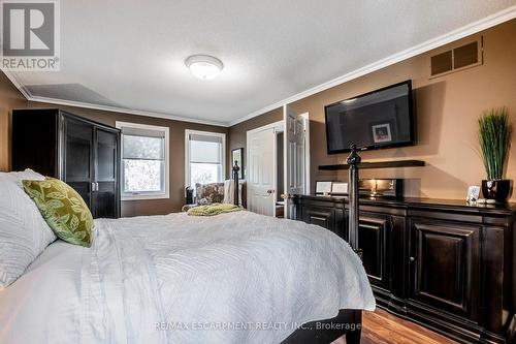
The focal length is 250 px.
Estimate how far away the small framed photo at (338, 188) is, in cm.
307.5
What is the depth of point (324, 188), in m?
3.293
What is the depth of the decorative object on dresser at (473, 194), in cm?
199.4
